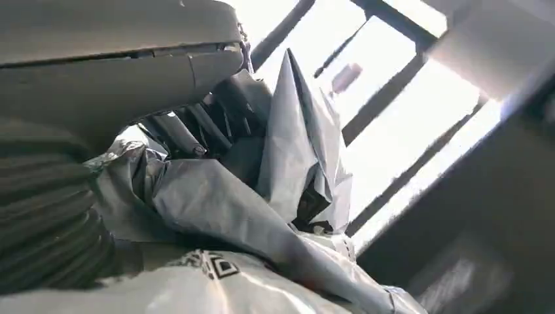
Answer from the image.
3D distance between point [441, 180] and point [468, 191]	22 millimeters
point [482, 188] to point [539, 141] straight line	60 millimeters
depth reading for point [482, 188]	240 millimeters
measured depth of point [485, 158]	244 millimeters
sensor-to-point [468, 191] distance	242 millimeters
measured depth of point [441, 180]	252 millimeters
estimated depth of point [532, 218]	224 millimeters
